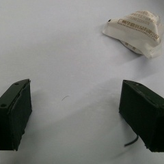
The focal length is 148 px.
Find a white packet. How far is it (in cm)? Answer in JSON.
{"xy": [137, 32], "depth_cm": 11.1}
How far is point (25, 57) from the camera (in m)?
0.123
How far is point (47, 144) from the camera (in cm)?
9.7
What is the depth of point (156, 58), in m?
0.123
